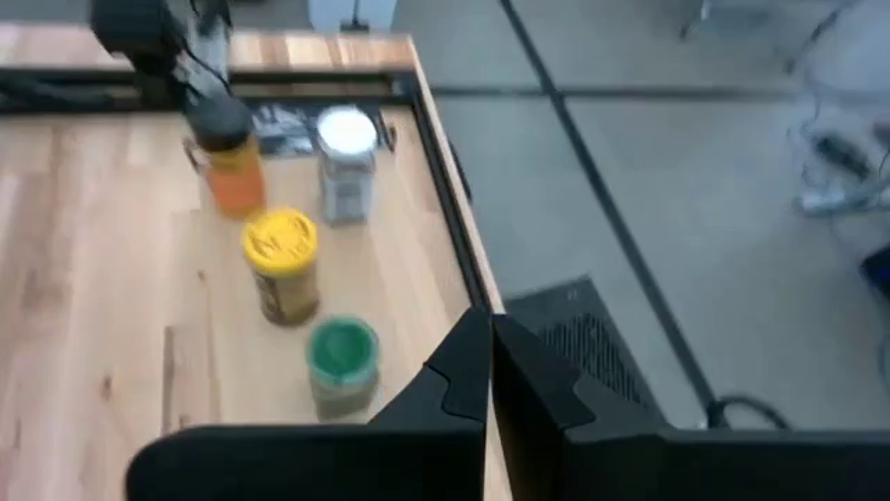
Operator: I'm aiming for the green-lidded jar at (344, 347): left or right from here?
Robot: The answer is left.
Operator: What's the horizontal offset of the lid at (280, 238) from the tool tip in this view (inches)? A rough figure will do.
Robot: 5 in left, approximately.
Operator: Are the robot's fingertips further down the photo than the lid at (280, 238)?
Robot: Yes.
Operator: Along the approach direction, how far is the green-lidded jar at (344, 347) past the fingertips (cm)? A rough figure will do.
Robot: Roughly 14 cm.
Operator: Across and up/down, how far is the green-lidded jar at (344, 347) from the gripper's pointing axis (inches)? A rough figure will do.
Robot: Move 3 in left and 4 in down.
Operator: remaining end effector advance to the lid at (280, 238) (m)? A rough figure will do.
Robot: Approximately 0.19 m.
